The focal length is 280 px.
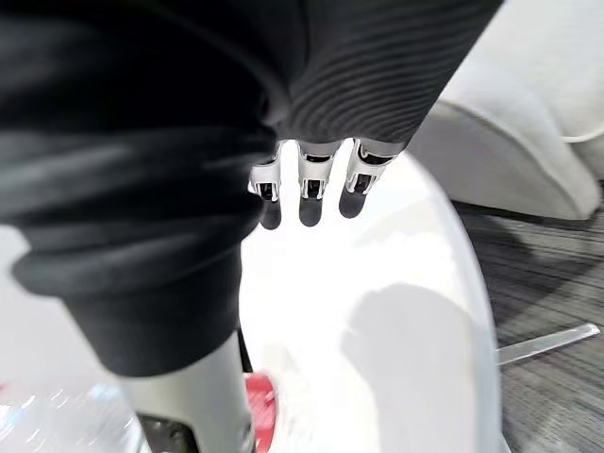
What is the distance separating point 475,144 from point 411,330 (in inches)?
8.48

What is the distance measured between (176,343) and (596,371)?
0.70 metres

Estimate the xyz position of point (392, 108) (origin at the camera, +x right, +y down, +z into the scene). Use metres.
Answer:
(0.024, -0.032, 0.069)

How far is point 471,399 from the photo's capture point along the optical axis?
0.14 meters

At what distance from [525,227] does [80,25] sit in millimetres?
777

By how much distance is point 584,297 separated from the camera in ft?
1.64

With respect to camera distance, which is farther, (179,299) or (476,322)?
(476,322)

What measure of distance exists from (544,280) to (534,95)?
1.395ft

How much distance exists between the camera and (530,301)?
1.863 ft

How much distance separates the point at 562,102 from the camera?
0.932ft

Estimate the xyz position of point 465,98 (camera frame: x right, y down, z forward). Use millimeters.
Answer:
(160, -131, 264)

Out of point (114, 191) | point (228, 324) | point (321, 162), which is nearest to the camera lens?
point (114, 191)

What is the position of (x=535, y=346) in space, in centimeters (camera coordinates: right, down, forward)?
(44.8, 20.0, 52.4)

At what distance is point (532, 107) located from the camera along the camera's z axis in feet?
0.98

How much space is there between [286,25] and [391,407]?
19.4 cm

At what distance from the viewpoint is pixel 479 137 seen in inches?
10.88

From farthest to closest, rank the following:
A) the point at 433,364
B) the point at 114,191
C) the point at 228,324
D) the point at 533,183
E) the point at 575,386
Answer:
the point at 575,386 → the point at 533,183 → the point at 433,364 → the point at 228,324 → the point at 114,191

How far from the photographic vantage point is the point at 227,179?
0.05m

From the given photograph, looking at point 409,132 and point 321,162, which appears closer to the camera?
point 409,132

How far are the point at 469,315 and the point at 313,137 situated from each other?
0.14 m

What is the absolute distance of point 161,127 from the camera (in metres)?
0.04

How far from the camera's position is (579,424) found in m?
0.46

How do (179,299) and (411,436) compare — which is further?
(411,436)
